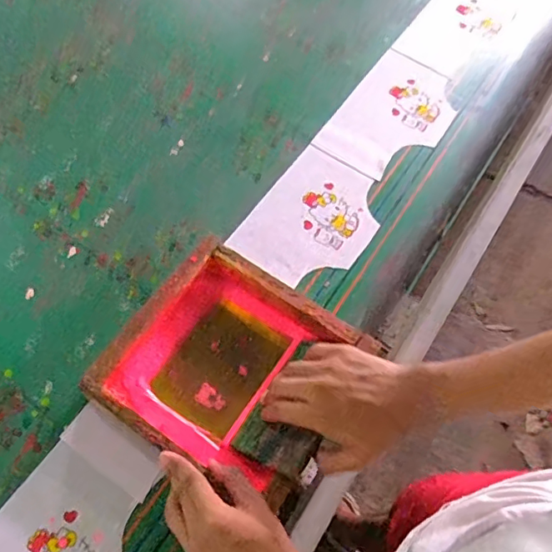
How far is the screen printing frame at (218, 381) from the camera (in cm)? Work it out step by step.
Endpoints: (121, 328), (310, 459)
Actual size ≈ 26.3 cm
Size in pixels = √((310 − 121)² + (459 − 328)²) = 230 px
Focal length ≈ 530 px
Depth = focal length × actual size / size in pixels = 530 × 26.3 / 230 = 60.6 cm
